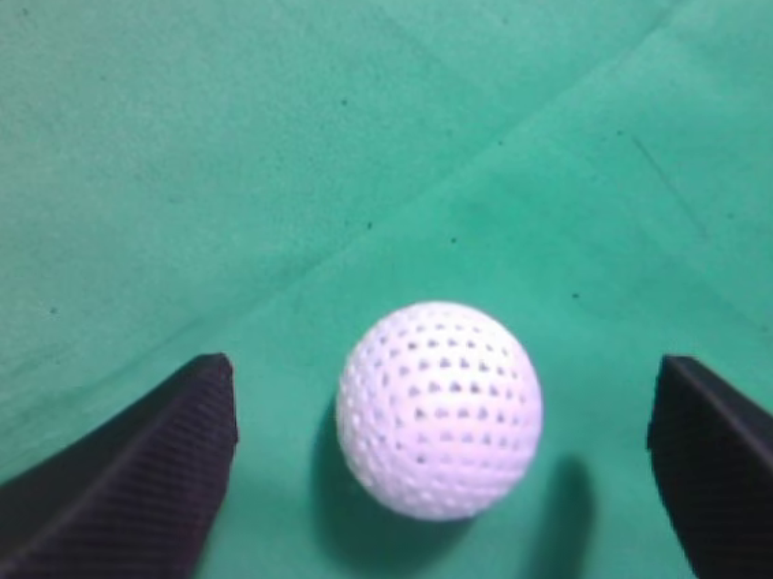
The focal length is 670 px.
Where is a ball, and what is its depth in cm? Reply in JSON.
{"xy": [439, 408], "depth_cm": 11.4}
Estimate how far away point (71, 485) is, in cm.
7.5
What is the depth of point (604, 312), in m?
0.160
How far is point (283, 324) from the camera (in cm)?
15.2
